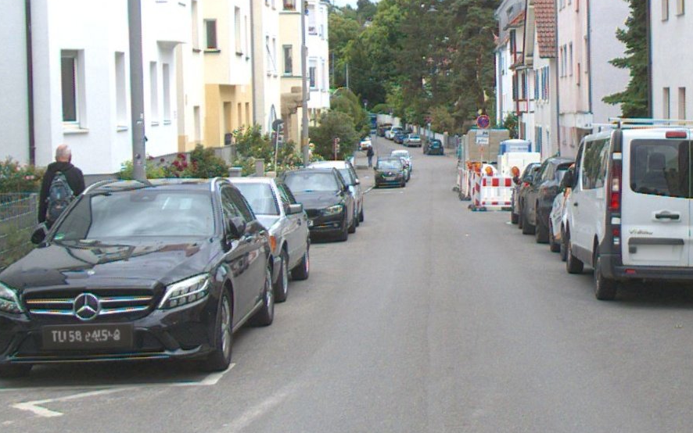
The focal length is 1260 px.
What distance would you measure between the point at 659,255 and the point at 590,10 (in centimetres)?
3272

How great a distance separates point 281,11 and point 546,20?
13.2 metres

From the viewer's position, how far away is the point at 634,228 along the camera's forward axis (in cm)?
1395

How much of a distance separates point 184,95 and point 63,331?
109 ft

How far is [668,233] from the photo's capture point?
13.9m

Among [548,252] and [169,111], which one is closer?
[548,252]

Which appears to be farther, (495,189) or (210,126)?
(210,126)

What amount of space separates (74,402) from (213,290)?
1.37 m

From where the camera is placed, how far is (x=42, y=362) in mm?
9515

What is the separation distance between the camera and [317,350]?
11099 mm

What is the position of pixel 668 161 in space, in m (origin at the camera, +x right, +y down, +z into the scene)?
(3.58, -0.58, 13.80)

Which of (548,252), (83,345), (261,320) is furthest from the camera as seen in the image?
(548,252)

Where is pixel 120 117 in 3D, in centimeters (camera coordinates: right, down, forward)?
(-489, -207, 2806)

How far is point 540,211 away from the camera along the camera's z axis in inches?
985

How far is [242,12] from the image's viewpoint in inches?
1894

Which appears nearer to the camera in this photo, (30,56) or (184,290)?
(184,290)

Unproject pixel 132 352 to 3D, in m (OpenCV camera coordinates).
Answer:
(-1.55, 0.94, 9.47)

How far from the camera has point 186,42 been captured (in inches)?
1421

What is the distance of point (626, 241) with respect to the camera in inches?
547

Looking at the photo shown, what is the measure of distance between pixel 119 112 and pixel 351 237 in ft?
18.9

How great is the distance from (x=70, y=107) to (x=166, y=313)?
69.3 feet

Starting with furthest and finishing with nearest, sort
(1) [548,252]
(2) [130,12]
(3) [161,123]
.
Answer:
(3) [161,123] > (2) [130,12] > (1) [548,252]

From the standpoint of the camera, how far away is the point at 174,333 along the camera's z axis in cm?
944
